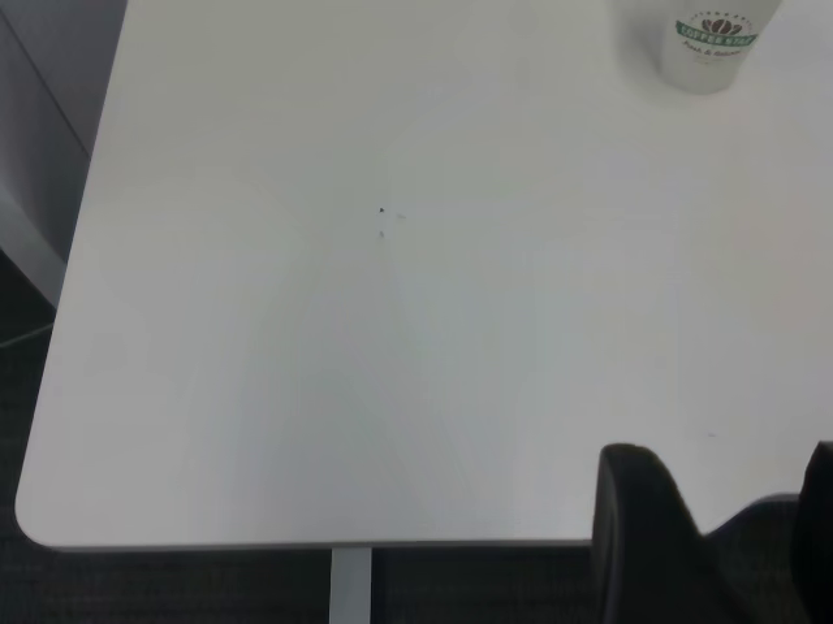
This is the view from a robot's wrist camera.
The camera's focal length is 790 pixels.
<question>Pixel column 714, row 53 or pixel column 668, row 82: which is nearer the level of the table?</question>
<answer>It's pixel column 668, row 82.</answer>
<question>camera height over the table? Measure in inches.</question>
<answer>It's 18.6 inches up.</answer>
